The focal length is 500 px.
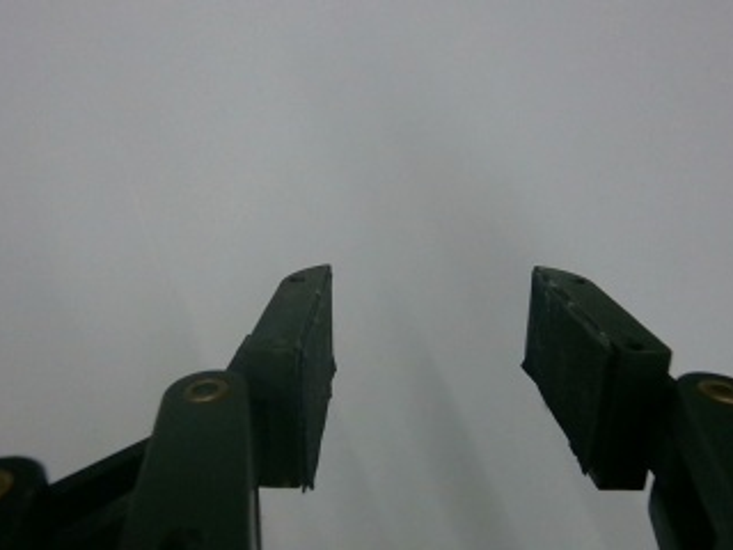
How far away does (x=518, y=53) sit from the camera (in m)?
0.24

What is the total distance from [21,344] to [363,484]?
0.13 metres

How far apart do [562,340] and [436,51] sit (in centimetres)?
19.0

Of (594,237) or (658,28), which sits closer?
(594,237)

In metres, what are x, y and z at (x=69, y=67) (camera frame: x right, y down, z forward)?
(-0.126, -0.088, 0.217)

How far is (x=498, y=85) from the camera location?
232 millimetres

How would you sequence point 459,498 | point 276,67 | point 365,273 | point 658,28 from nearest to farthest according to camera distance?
point 459,498, point 365,273, point 276,67, point 658,28

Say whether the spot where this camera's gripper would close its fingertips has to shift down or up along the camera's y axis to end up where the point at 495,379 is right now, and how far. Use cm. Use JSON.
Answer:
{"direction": "down", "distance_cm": 3.4}

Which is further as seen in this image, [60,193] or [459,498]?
[60,193]

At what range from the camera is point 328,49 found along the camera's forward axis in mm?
230

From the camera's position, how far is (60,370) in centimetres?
18.1

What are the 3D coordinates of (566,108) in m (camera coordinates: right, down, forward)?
(0.095, -0.079, 0.231)

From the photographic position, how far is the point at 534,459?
0.18m

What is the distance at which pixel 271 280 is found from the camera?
0.20 m

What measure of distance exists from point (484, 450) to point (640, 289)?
0.10 m

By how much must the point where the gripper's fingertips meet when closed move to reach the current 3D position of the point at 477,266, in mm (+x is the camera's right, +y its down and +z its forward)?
(32, -10, 92)

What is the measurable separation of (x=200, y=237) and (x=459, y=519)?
0.14 m

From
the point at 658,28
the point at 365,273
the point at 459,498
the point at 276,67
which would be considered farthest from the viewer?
the point at 658,28

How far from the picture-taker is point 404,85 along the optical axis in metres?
0.23

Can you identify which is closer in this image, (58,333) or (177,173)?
(58,333)

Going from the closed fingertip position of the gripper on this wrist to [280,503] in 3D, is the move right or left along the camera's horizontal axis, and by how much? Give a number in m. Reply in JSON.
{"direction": "left", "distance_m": 0.043}

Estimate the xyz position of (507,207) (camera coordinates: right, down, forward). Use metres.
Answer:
(0.061, -0.029, 0.213)

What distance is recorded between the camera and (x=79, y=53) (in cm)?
21.9

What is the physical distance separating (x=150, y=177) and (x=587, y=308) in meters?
0.18

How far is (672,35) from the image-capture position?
0.824 feet

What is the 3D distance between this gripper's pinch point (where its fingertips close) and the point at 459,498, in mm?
101

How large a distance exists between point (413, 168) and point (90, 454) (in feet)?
0.54
